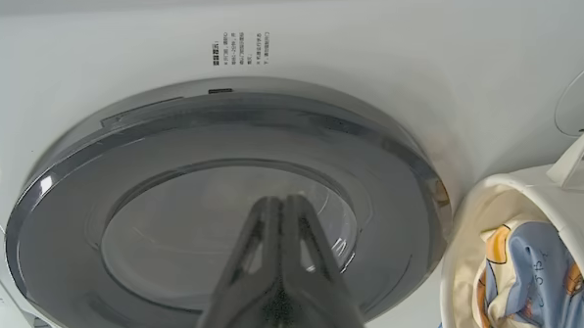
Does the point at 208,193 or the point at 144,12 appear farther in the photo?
the point at 208,193

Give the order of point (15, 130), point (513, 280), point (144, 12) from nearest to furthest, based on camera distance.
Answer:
1. point (144, 12)
2. point (15, 130)
3. point (513, 280)

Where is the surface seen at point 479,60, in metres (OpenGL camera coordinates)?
(0.169, 0.094, -0.434)

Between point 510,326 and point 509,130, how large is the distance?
197 millimetres

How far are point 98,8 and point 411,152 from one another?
0.952 ft

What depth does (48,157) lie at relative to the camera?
420 mm

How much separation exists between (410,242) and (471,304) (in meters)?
0.15

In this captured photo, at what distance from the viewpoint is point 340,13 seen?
379 mm

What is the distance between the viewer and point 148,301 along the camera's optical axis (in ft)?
2.13

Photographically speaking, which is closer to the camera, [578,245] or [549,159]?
[578,245]

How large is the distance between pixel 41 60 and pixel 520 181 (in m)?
0.43

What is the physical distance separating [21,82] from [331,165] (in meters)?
0.28

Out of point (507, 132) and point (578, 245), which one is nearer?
point (578, 245)

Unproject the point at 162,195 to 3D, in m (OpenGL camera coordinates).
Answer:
(-0.141, -0.033, -0.523)

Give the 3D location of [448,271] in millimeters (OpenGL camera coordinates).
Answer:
(201, -139, -636)

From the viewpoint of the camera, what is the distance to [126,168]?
1.406 feet

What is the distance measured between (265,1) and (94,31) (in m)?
0.13

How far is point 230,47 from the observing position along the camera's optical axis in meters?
0.39

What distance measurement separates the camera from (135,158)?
1.364ft

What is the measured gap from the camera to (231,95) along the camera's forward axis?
38.8 centimetres

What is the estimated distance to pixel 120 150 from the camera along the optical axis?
400mm

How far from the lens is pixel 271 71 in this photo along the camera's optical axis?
1.337ft

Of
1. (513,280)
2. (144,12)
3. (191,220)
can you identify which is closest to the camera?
(144,12)
